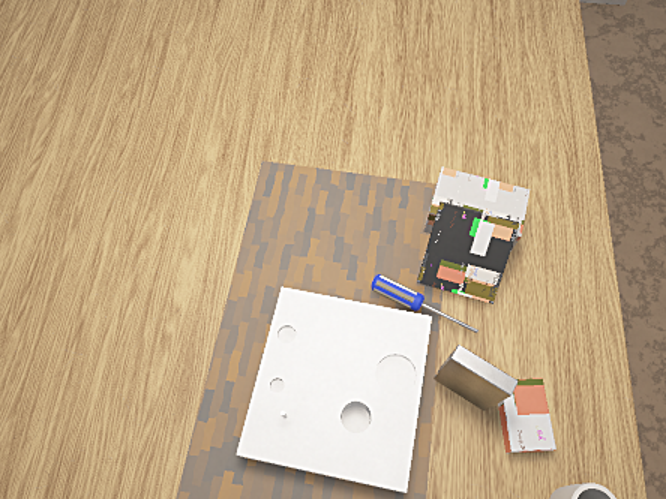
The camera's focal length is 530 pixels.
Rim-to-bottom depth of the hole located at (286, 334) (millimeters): 8mm
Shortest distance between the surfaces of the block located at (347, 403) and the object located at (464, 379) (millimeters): 15mm
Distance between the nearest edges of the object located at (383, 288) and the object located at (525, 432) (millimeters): 57mm
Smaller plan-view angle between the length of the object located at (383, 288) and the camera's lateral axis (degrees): 28 degrees
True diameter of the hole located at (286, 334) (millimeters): 21mm
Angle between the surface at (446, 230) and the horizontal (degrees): 39 degrees
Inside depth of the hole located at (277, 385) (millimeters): 9mm
